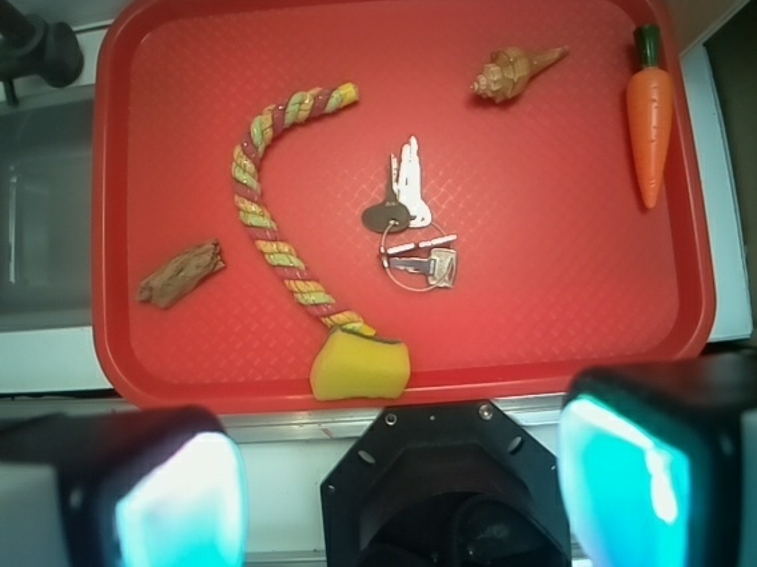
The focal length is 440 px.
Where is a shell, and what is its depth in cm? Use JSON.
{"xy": [514, 74], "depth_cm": 28.0}
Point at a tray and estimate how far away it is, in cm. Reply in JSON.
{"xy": [146, 351], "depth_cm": 28.8}
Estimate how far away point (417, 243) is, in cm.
29.4
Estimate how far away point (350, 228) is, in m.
0.296
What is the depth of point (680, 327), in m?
0.286
